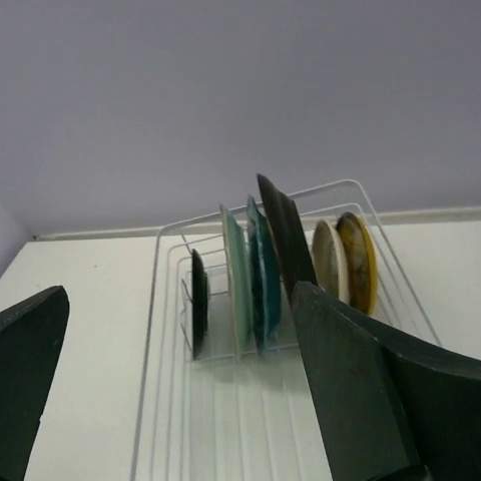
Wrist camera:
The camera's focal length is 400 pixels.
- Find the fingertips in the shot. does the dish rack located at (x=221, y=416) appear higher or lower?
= Lower.
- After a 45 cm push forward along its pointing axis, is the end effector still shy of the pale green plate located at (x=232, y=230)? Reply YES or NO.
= NO.
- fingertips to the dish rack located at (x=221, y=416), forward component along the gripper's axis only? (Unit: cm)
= 7.0
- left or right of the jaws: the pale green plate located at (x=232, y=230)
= right
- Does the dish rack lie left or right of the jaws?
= right
